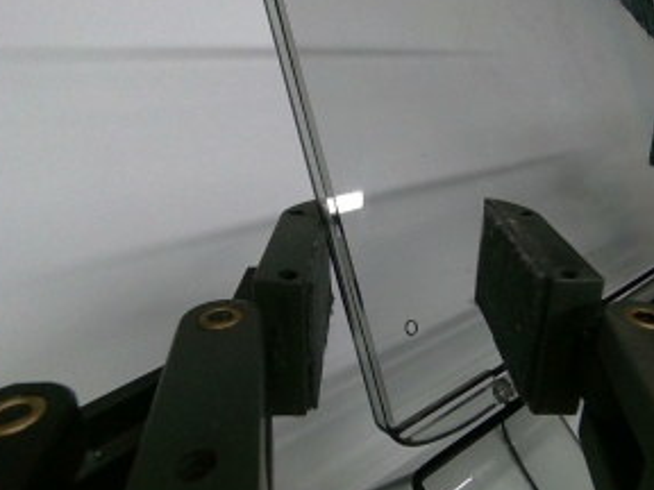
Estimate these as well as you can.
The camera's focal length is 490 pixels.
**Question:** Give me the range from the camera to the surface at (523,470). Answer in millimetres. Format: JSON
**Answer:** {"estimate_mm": 143}

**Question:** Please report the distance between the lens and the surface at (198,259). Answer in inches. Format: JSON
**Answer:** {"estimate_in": 5.7}

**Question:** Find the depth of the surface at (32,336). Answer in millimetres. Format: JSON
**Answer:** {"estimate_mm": 119}

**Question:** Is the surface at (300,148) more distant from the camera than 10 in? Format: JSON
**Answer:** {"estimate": false}

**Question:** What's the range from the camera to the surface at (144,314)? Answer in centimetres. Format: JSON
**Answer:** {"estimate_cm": 13.1}

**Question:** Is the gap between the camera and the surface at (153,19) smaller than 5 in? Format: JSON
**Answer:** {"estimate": false}

